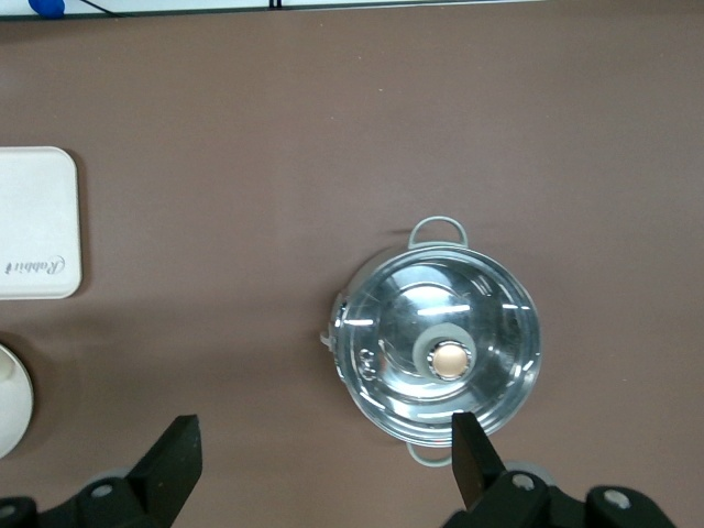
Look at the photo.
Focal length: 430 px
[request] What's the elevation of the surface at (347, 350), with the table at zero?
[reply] roughly 11.1 cm
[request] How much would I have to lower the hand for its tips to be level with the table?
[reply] roughly 46.9 cm
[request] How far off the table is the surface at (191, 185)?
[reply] roughly 0.0 cm
